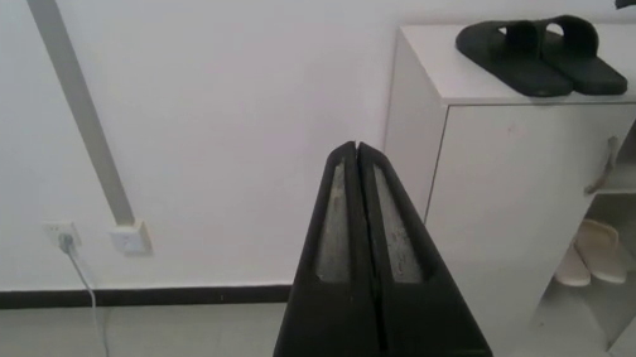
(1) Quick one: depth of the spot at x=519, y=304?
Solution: 631 mm
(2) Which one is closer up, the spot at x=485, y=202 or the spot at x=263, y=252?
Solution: the spot at x=485, y=202
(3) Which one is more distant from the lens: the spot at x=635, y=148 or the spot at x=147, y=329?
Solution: the spot at x=147, y=329
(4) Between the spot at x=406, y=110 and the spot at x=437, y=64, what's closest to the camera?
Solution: the spot at x=437, y=64
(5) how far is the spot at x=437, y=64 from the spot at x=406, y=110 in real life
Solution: 95 mm
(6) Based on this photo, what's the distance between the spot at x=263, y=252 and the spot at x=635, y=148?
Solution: 688 mm
